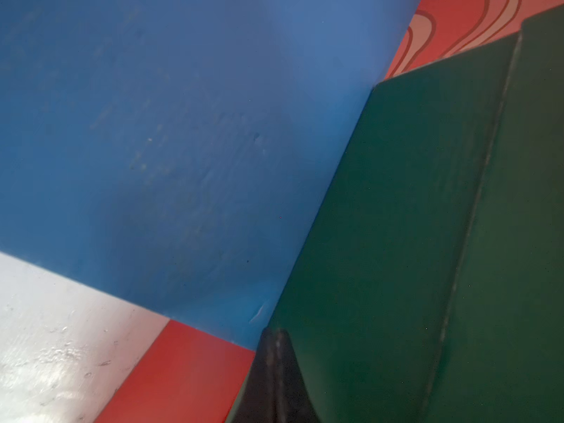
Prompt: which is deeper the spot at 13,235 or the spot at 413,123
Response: spot at 413,123

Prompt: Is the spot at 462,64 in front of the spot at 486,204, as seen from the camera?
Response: no

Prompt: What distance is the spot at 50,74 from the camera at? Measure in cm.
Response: 6.8

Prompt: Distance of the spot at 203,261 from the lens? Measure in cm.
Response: 10.7

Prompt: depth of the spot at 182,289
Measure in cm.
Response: 10.3

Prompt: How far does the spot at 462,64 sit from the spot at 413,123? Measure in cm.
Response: 3.2

